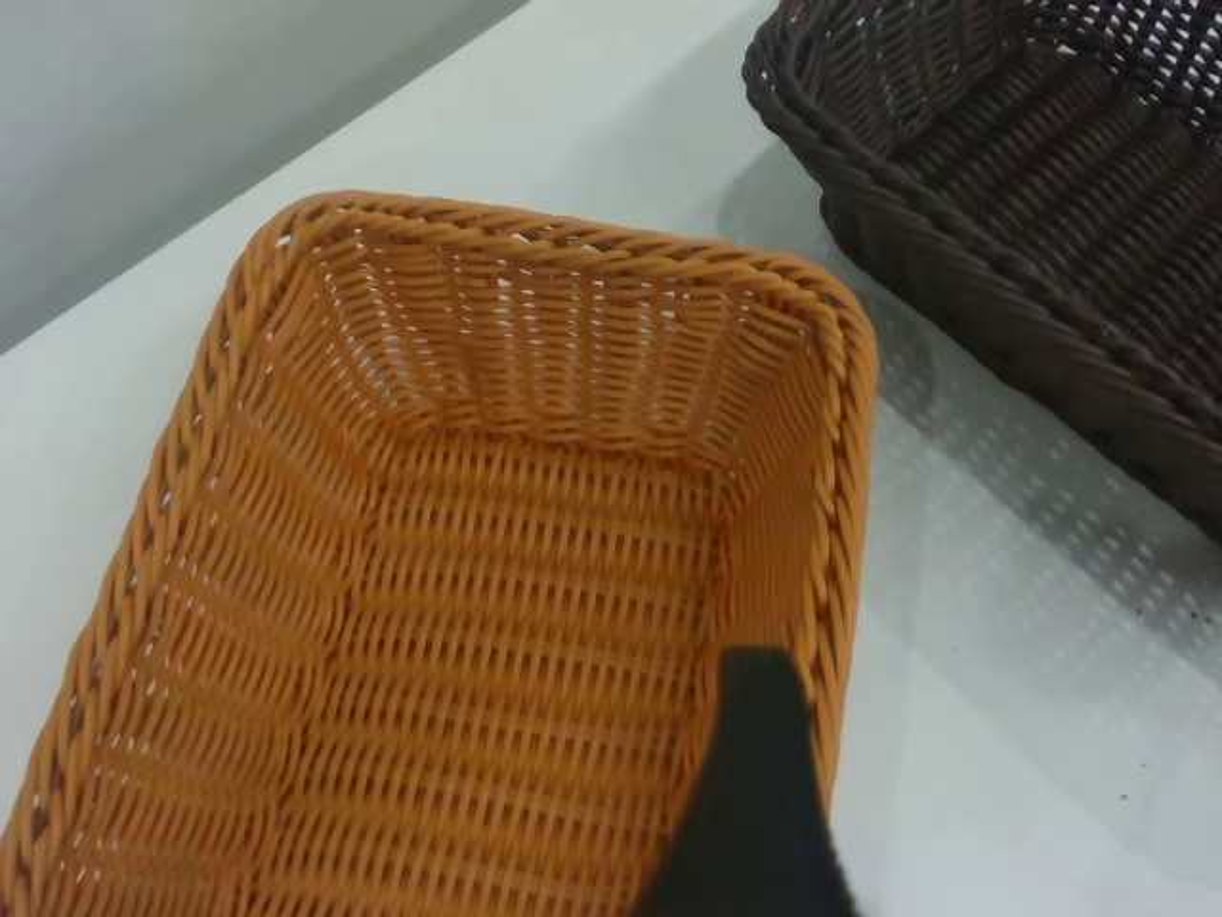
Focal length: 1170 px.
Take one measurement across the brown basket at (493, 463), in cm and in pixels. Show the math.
True span: about 19.8 cm
Edge pixels: (119, 548), (853, 615)
Apparent span = sqrt((853 - 119)^2 + (615 - 548)^2) = 737 px
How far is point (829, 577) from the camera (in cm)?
30.8
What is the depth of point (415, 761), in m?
0.365
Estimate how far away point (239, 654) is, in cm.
34.9
